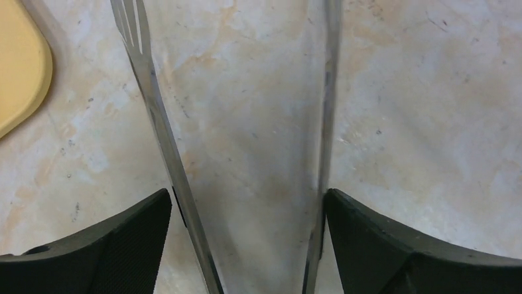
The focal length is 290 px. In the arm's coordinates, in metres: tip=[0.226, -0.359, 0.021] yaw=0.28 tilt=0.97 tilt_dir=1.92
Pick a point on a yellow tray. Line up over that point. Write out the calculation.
Yellow tray: pixel (6, 50)
Where the gripper would land: (249, 196)
Gap right in the image ≈ -0.149 m
Gap up in the image ≈ 0.087 m
Image right, in the arm's axes = (cos(yaw), sin(yaw)) = (cos(0.28), sin(0.28)) = (0.961, 0.276)
Image up, in the arm's axes = (-sin(yaw), cos(yaw)) = (-0.276, 0.961)
Move = gap right × image right + gap up × image up = -0.149 × (0.961, 0.276) + 0.087 × (-0.276, 0.961) = (-0.167, 0.042) m
New position = tip + move = (0.226, -0.359) + (-0.167, 0.042) = (0.059, -0.317) m
Length of the move = √((-0.167)² + 0.042²) = 0.172 m
Already lined up (within 0.02 m)? 0.172 ≥ 0.02, so no
